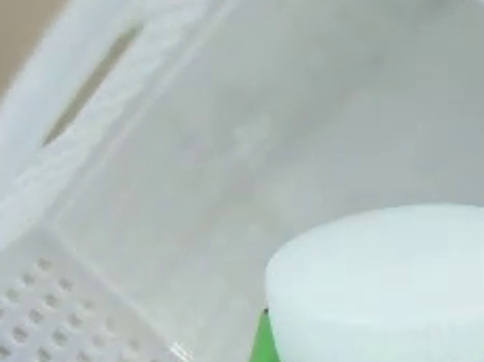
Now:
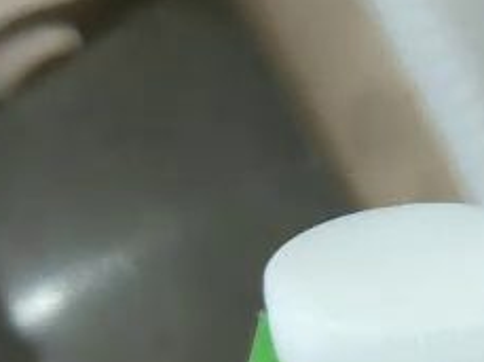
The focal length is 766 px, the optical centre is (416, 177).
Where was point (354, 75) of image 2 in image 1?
out of view
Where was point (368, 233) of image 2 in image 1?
moved
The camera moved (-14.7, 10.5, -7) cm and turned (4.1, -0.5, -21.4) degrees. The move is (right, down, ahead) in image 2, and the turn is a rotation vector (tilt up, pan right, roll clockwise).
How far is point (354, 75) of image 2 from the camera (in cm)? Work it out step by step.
In image 1: out of view, so can't triangulate
Depth by eye ≈ 37.7 cm
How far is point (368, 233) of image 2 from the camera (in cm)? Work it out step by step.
In image 1: it moved, so can't triangulate
Depth by eye ≈ 15.1 cm
